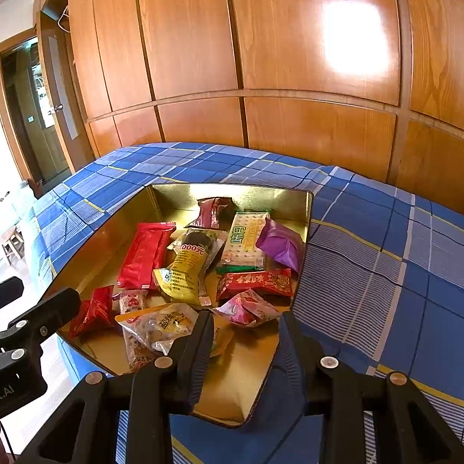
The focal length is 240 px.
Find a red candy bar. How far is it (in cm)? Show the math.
Position in the image: (264, 283)
Opposite edges: (217, 285), (291, 282)
Size in the image = √((291 − 217)² + (285 − 282)²) = 74 px
Actual size ≈ 7.6 cm
Distance = focal length × actual size ÷ size in the image = 240 × 7.6 ÷ 74 = 24.6 cm
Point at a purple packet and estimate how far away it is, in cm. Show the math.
Position in the image: (281, 243)
Opposite edges: (260, 233), (302, 255)
Size in the image = √((302 − 260)² + (255 − 233)²) = 47 px
Actual size ≈ 5.2 cm
Distance = focal length × actual size ÷ size in the image = 240 × 5.2 ÷ 47 = 26.6 cm
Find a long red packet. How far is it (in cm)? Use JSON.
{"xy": [151, 240], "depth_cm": 29.6}
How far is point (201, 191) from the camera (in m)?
0.344
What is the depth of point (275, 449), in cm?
13.2
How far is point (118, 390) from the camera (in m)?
0.063
